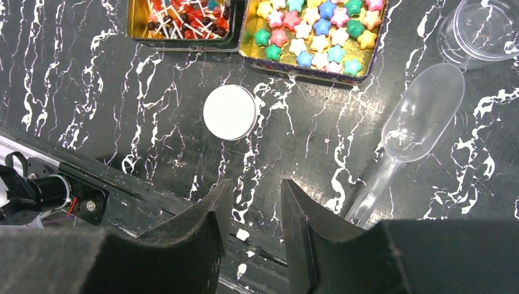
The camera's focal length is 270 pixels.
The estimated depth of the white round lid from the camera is 0.400 m.
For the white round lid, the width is 0.083 m.
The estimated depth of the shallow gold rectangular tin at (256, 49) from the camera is 0.386 m.
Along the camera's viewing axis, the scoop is 0.337 m out.
